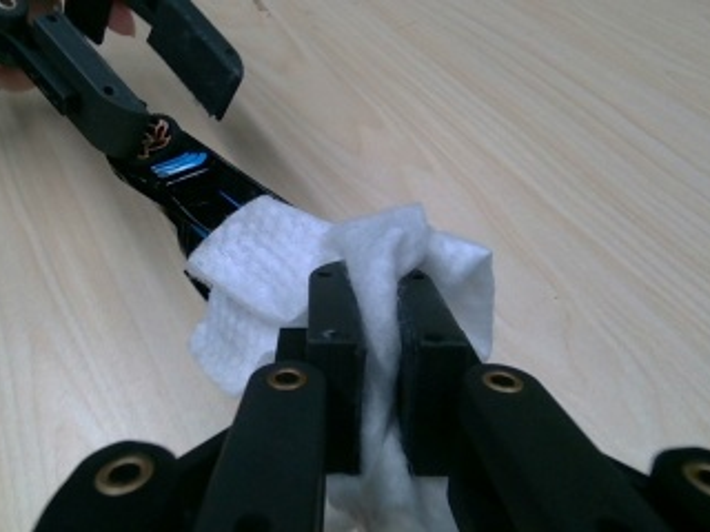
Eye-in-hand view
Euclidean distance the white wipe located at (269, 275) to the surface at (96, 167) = 19.2 centimetres.
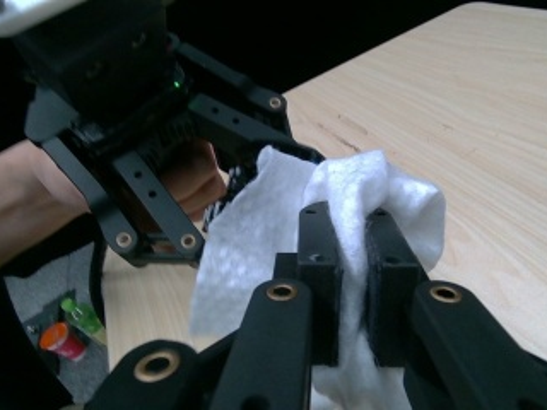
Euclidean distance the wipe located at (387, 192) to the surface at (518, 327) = 15.6 centimetres.
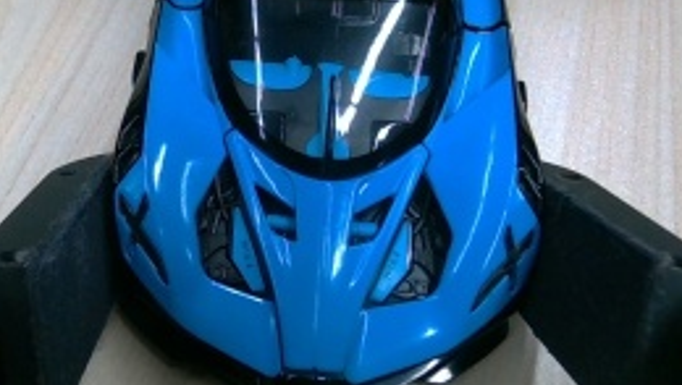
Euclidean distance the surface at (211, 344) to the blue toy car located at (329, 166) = 2.9 centimetres.
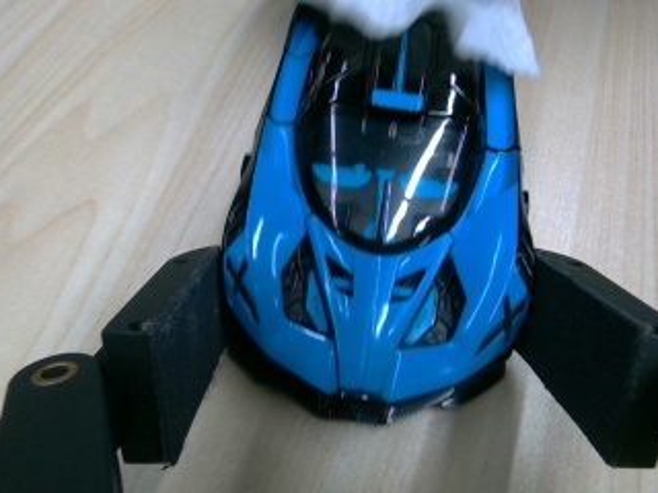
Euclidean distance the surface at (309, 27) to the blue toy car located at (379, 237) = 4.8 centimetres.
